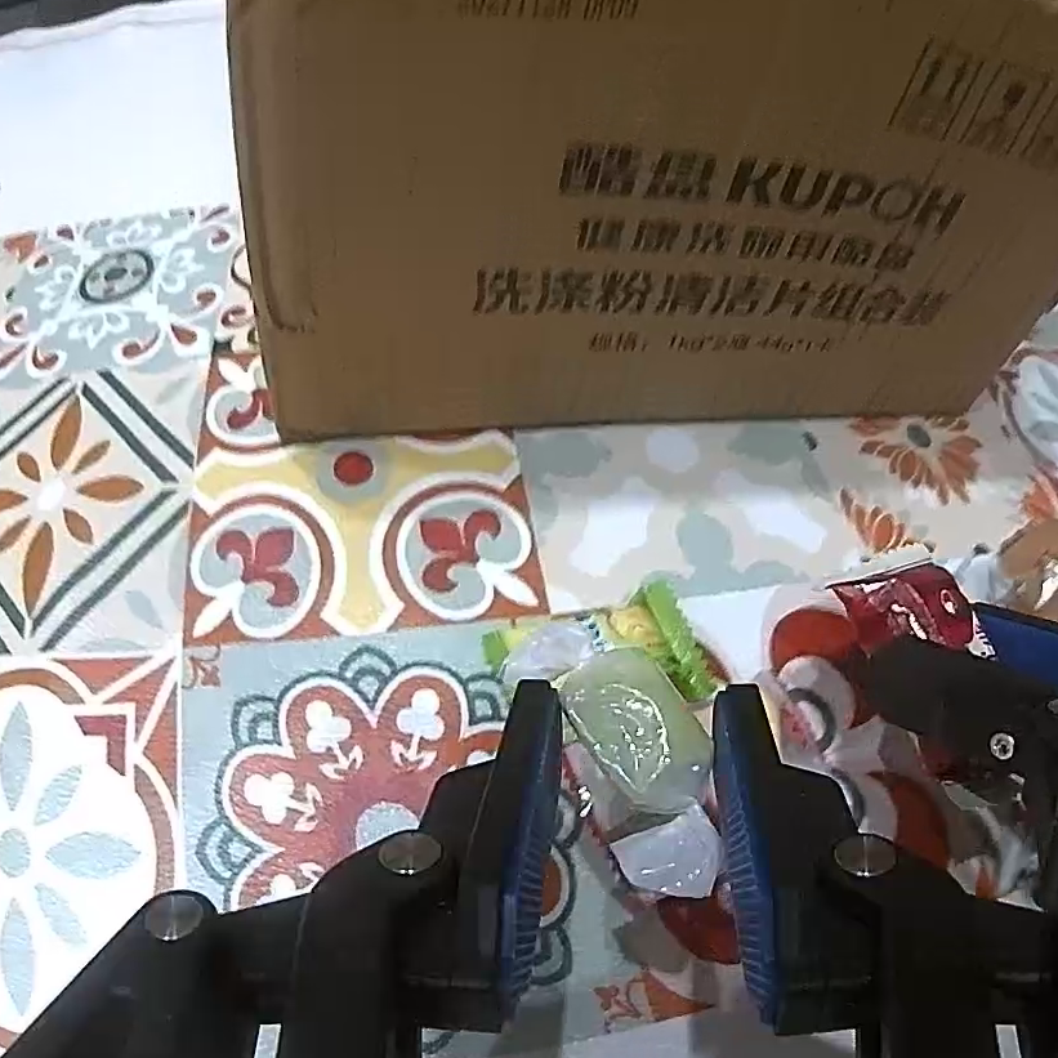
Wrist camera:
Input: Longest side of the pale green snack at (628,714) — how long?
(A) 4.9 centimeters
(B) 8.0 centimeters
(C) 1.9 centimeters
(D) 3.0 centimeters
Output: D
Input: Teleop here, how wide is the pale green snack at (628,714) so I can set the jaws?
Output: 1.8 centimeters
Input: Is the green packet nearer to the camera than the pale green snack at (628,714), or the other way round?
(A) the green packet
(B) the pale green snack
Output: B
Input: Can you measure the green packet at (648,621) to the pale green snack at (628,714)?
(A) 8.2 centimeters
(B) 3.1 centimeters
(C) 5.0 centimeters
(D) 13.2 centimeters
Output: C
